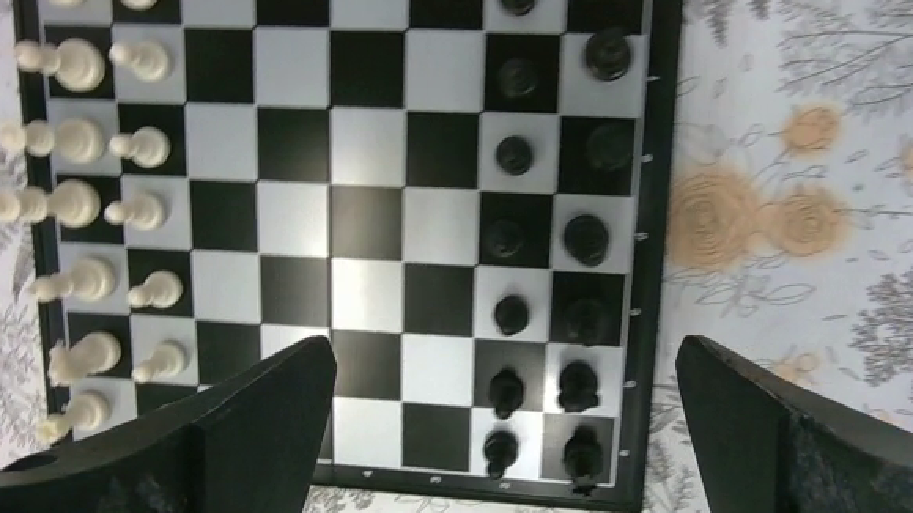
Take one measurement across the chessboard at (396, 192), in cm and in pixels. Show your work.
Physical size ≈ 28.0 cm
Edges: (30, 180), (666, 202)
Size in pixels = √((666 − 30)² + (202 − 180)²) = 636 px
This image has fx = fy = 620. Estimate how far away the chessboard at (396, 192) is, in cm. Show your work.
Depth = focal length × physical size / size in pixels = 620 × 28.0 / 636 = 27.3 cm
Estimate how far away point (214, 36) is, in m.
0.26
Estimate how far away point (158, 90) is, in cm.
26.1
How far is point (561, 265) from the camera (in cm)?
25.7
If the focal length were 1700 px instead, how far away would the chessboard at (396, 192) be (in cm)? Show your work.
Depth = focal length × physical size / size in pixels = 1700 × 28.0 / 636 = 74.8 cm
